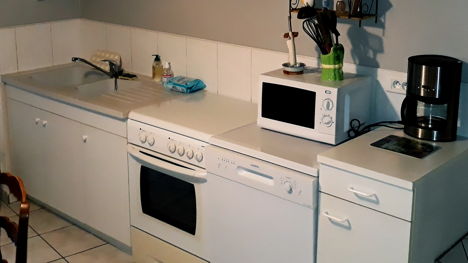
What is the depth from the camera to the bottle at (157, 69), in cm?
383.6
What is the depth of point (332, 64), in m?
2.795
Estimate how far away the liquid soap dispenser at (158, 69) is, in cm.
383.6
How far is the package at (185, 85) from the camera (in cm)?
365.4
